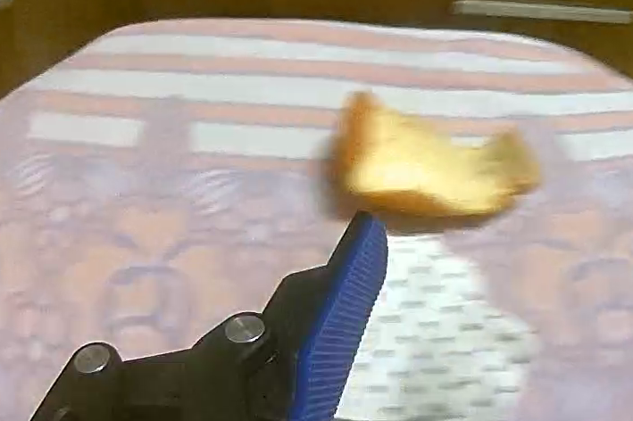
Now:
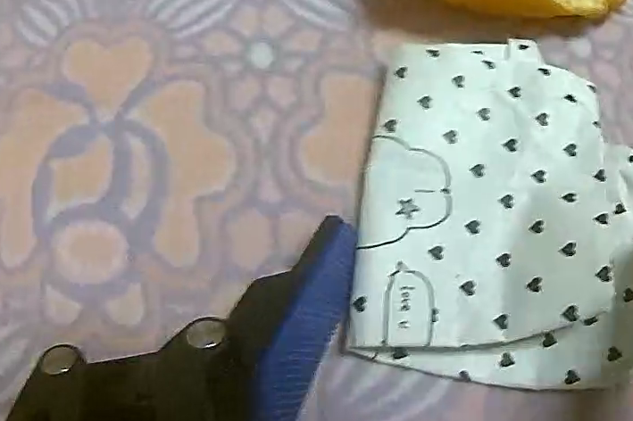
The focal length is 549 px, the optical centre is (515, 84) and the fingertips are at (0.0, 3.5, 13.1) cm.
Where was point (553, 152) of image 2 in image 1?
[445, 310]
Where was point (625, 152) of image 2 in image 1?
[496, 311]
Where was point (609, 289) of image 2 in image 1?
[473, 398]
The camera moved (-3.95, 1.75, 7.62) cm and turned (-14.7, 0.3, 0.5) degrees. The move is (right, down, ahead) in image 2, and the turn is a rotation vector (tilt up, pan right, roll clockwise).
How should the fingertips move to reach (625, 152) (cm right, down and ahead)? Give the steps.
Match in image 1: (496, 311)
Lens distortion: large, but it mostly cancels out here
With the camera's turn undone = (496, 311) rotated by (14.7, -0.3, -0.5) degrees = (496, 159)
Shift in x = 496 - 625 = -129 px
Pixels from centre = 496 - 515 = -19 px
Depth = (focal length · move right - pixels from centre · move ahead) / shift = (549 · (-3.95) - (-19) · 7.62) / (-129) = (-2168.55 - (-144.78)) / (-129) = -2023.77 / (-129) = 15.7 cm
Right of the camera = (x - centre x) · depth / focal length = (625 - 515) · 15.7 / 549 = 3.1 cm
Down from the camera = (y - centre y) · depth / focal length = (152 - 84) · 15.7 / 549 = 1.9 cm
Offset = (right, down, depth) - fingertips = (3.1, 1.9, 15.7) - (0.0, 3.5, 13.1) = (3.1, -1.6, 2.6) cm
Between the fingers? no
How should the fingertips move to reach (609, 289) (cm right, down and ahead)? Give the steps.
Match in image 1: (473, 398)
Lens distortion: too large to triangulate
Estimated depth ≈ 12.2 cm
Right of the camera ≈ 2.2 cm
Down from the camera ≈ 4.8 cm
Offset = (right, down, depth) - fingertips = (2.2, 4.8, 12.2) - (0.0, 3.5, 13.1) = (2.2, 1.3, -0.9) cm
Between the fingers? maybe
